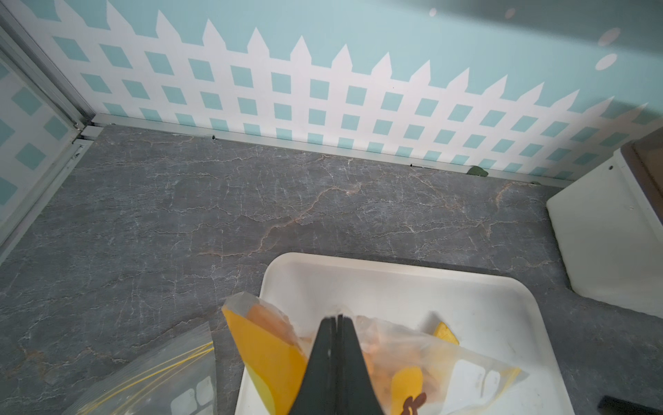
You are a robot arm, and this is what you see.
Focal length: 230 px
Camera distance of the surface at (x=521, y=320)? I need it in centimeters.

32.4

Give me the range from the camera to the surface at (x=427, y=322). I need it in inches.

12.0

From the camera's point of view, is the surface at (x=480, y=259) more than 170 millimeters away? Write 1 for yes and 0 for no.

1

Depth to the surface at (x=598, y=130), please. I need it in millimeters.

415

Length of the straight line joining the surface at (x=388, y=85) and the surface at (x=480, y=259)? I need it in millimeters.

294

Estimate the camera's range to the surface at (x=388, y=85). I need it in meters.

0.363

